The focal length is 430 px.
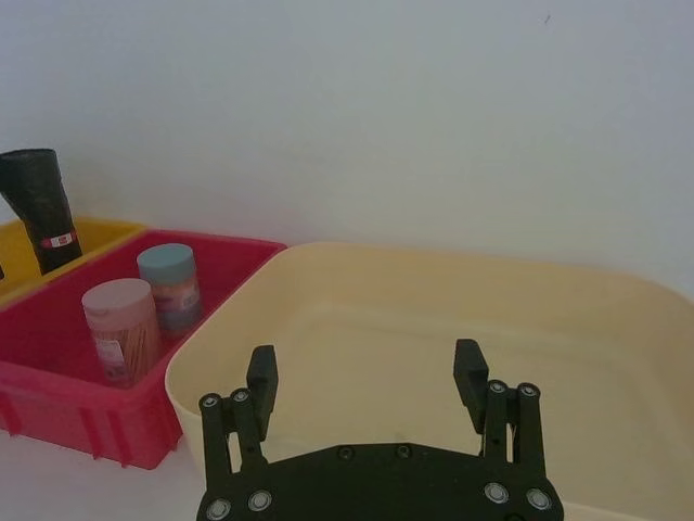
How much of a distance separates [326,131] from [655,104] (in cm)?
26.5

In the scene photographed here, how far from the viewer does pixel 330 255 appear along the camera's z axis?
43.3 cm

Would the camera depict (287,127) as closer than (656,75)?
No

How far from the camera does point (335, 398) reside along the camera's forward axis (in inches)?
13.45

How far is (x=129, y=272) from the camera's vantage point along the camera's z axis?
456mm

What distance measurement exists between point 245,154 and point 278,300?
0.517ft

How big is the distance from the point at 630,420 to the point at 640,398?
1.01 inches

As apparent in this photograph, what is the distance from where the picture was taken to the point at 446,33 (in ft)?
1.100

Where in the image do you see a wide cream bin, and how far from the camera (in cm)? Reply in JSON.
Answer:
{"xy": [326, 272], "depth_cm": 43.8}

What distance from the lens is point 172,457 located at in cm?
28.8

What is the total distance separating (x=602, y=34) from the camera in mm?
300

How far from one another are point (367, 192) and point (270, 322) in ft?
0.512

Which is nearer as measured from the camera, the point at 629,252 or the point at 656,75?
the point at 656,75

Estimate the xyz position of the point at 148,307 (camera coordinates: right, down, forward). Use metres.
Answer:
(-0.157, 0.037, 0.332)

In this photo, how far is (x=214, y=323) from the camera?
1.011 ft

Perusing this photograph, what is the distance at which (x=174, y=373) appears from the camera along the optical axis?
0.262m

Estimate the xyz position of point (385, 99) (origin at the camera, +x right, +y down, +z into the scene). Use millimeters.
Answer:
(32, -142, 375)
